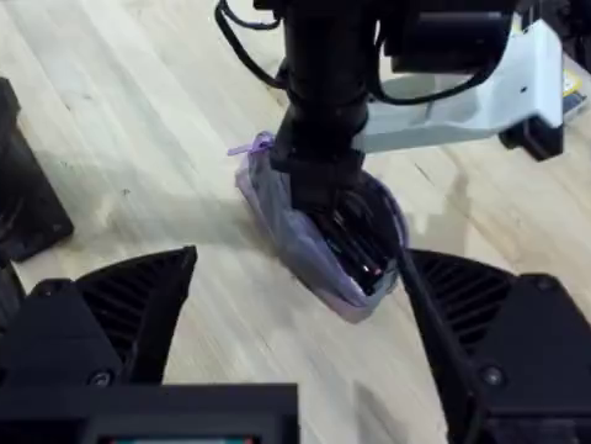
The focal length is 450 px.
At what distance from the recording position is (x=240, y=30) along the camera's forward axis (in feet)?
2.091

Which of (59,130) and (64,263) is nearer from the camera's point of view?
(64,263)

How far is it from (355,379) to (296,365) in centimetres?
6.1

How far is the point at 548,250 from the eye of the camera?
52.7 cm

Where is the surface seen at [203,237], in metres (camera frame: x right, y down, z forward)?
(-0.103, 0.017, 0.506)

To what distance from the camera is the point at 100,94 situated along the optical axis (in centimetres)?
57.7

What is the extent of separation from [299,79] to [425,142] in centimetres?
9.4

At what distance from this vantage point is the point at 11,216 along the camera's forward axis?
488 millimetres

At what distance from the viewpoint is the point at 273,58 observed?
2.034 feet

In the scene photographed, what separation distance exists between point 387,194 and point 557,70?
17.7cm

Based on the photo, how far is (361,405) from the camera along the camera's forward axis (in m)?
0.446

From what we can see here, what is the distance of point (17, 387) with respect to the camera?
0.109 m

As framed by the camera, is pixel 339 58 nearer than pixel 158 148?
Yes

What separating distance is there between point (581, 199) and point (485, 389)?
55.0 centimetres

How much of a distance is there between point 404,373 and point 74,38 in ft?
1.966

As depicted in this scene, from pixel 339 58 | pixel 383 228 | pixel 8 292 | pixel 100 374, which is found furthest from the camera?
pixel 8 292

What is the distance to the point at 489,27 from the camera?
22.8 centimetres

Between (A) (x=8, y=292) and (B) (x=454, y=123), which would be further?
(A) (x=8, y=292)

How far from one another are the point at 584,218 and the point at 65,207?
612 mm

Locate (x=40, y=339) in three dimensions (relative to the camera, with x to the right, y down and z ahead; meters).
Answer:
(-0.070, 0.032, 0.123)

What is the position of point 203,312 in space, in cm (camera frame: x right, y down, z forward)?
(-9.6, 9.5, 47.3)

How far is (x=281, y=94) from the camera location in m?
0.595

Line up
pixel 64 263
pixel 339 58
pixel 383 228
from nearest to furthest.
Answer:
pixel 339 58 < pixel 383 228 < pixel 64 263
